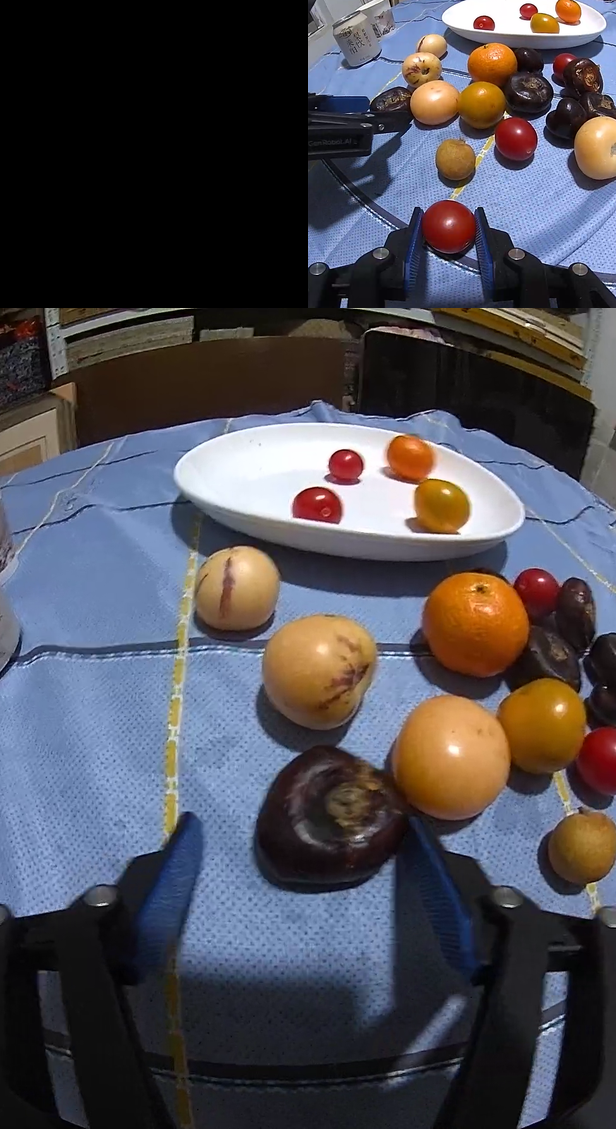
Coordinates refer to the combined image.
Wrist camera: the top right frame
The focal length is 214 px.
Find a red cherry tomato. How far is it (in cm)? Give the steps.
Pixel: (448, 227)
Endpoints: (449, 199), (449, 254)
Size in pixels = 254 − 199 = 55 px
Actual size ≈ 3.0 cm
Depth = focal length × actual size / size in pixels = 214 × 3.0 / 55 = 11.7 cm
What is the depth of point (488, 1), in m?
0.329
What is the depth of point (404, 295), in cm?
6.3
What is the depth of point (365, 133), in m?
0.119
